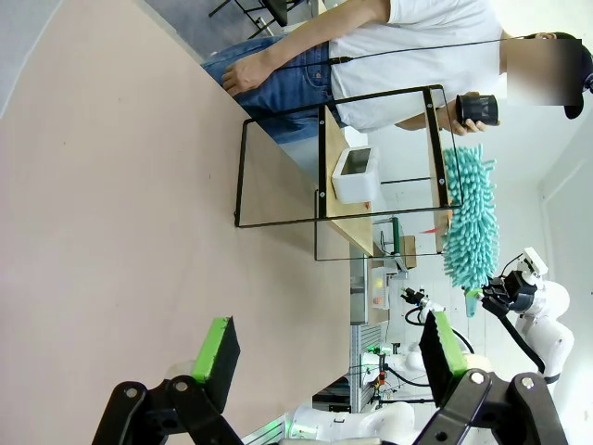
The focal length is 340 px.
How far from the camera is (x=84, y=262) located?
28.5cm

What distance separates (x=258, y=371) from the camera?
0.58m

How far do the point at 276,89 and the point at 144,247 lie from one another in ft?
1.89

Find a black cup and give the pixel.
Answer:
[480, 108]

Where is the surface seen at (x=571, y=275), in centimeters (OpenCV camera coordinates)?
(261.4, 45.9, 240.1)

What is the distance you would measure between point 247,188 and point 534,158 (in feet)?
10.38

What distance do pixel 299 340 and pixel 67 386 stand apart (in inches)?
23.23

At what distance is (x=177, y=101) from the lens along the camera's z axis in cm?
43.3

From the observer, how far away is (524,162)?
106.34 inches

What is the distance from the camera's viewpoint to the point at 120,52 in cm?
32.9

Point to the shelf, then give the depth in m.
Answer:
[335,211], 0.529 m

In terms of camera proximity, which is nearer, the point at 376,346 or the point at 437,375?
the point at 437,375

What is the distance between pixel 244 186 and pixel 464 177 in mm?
376

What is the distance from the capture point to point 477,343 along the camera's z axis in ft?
9.93

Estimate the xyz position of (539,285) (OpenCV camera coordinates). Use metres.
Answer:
(0.545, 0.129, 0.606)

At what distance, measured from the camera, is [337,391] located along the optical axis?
2.16 meters

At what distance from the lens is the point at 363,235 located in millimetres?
733

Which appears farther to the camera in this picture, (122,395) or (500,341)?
(500,341)

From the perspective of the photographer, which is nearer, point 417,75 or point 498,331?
point 417,75
